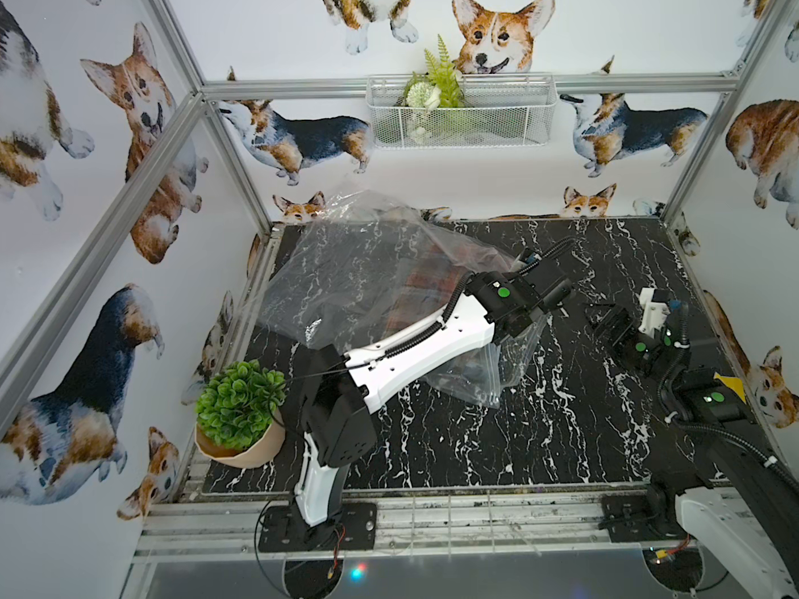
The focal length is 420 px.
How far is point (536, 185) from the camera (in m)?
1.199
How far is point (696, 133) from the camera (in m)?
1.069
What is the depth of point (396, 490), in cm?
80.6
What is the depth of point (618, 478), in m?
0.804
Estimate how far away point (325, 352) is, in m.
0.483
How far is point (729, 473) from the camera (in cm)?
53.2
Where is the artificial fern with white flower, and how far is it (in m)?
(431, 99), 0.828 m
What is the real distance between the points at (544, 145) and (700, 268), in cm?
59.4
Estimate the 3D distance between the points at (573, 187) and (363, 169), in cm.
58.8
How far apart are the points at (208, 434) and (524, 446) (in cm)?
58.3
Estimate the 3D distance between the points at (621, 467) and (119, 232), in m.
0.975
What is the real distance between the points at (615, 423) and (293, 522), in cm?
62.2
